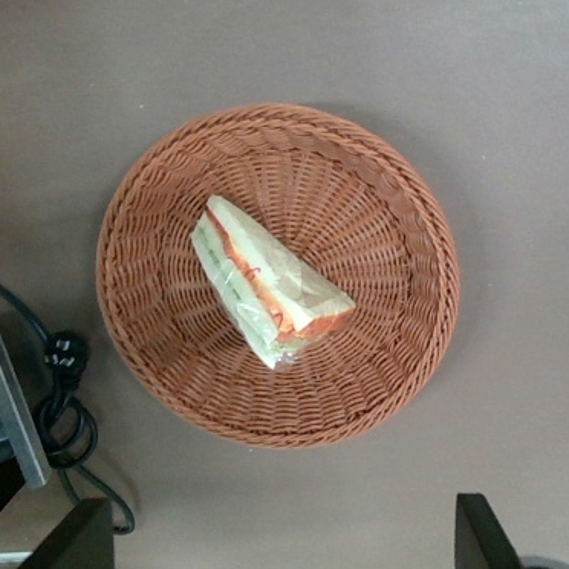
- How wide does the round reddish-brown wicker basket measure?
- 29 centimeters
- Looking at this photo, what's the depth of the sandwich?
- 46 centimeters
- Guess how far the round reddish-brown wicker basket is from the lens.
- 53 centimeters
